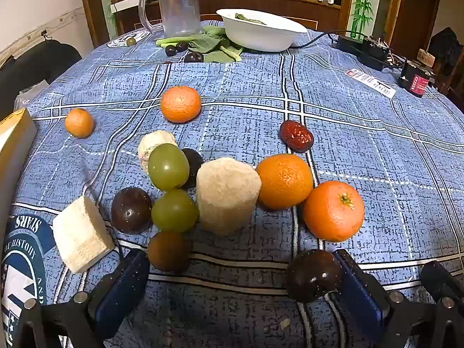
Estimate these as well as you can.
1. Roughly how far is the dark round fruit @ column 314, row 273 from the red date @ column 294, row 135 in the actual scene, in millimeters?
104mm
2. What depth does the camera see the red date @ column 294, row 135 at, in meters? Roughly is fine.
0.15m
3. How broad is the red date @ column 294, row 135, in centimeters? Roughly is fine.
3cm
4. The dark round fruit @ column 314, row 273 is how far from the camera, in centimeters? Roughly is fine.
8cm
